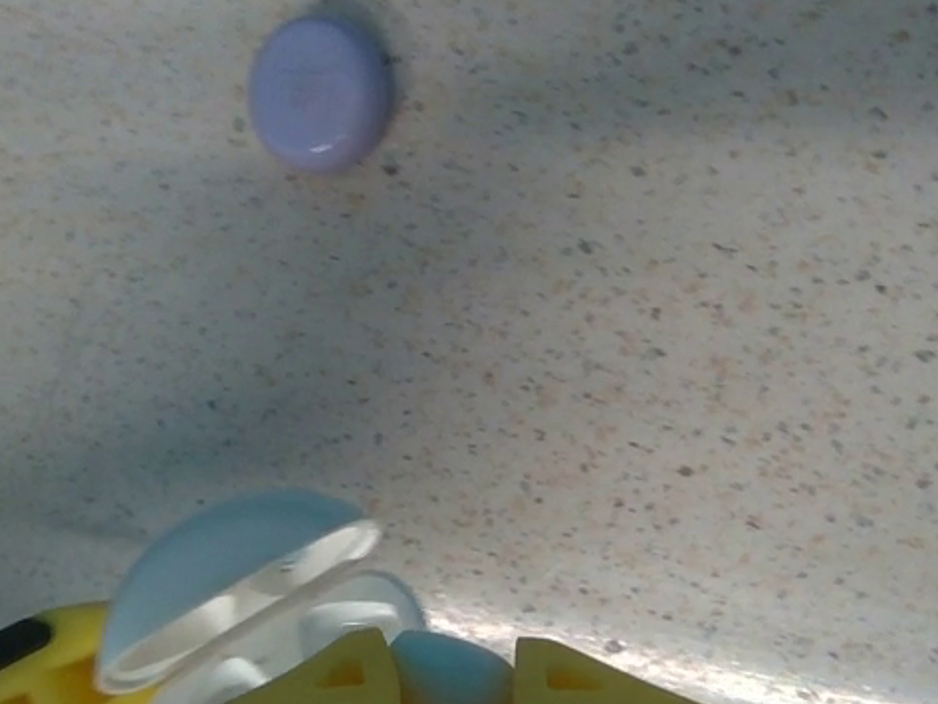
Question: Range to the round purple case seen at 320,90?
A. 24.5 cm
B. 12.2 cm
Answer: A

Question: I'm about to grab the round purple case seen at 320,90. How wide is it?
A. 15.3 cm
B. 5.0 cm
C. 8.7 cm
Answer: B

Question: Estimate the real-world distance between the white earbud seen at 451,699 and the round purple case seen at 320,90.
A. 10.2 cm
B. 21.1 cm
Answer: B

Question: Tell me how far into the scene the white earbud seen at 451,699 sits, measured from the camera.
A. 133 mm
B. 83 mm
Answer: B

